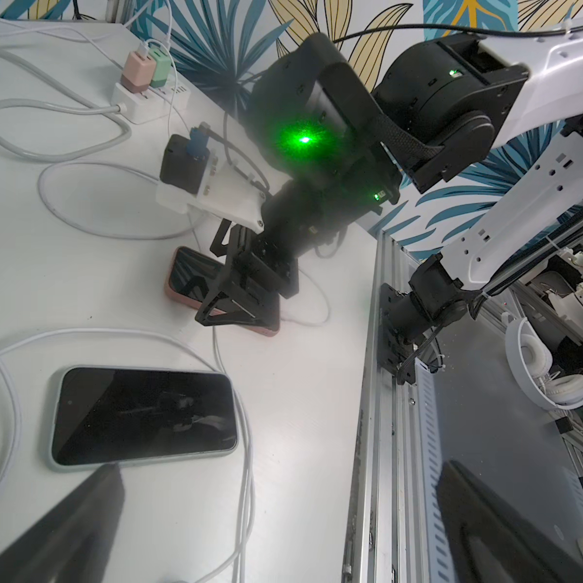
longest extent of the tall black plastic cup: No tall black plastic cup in view.
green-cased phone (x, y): (145, 417)
